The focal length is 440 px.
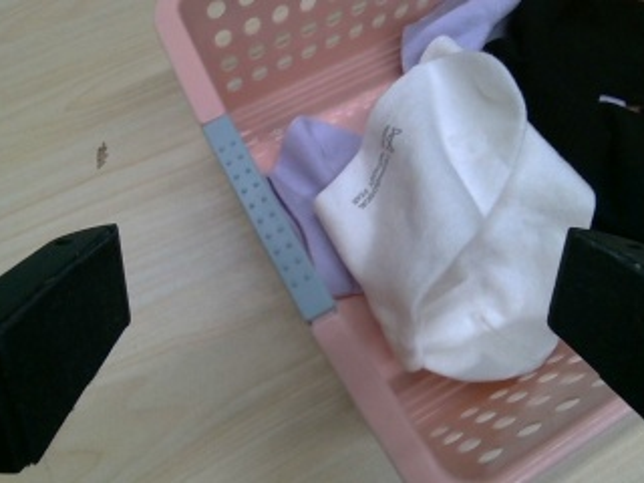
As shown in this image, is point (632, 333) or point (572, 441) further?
point (572, 441)

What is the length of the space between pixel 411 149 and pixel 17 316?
0.165 m

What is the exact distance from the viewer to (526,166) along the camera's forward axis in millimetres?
203

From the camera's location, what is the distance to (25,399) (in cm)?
6.0

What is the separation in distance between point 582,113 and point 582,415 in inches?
6.22

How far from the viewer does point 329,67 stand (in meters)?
0.253

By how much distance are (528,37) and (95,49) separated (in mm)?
252

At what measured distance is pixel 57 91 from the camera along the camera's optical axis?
0.253m

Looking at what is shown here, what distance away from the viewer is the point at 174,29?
16.5 centimetres

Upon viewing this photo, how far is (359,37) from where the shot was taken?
0.812 feet

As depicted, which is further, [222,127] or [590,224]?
[590,224]

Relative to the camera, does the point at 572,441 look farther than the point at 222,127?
No

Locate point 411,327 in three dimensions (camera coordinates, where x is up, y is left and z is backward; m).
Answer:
(-0.034, -0.036, -0.175)

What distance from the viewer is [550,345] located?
187 millimetres

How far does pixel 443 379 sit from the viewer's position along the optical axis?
8.13 inches

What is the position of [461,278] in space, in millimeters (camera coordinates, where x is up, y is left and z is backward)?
(-17, -65, -207)

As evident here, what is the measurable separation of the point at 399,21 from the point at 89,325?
0.243m
